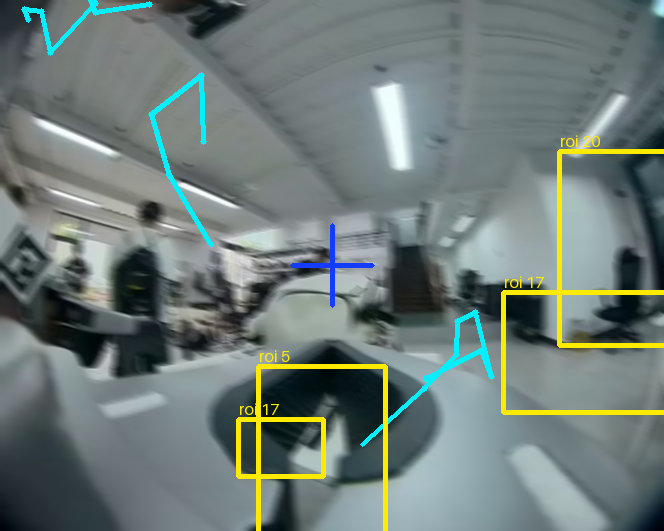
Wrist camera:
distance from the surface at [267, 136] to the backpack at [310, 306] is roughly 2.35 m
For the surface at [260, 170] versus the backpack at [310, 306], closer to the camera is the backpack at [310, 306].
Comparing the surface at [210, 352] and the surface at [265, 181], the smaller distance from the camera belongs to the surface at [210, 352].
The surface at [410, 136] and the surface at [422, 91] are 0.68 m apart.
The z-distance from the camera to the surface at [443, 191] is 2.92 m.
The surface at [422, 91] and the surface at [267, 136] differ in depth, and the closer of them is the surface at [422, 91].
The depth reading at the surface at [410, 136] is 1.95 m.
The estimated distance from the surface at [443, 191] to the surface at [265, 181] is 3.18 m.
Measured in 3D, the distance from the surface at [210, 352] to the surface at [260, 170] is 2.94 m.
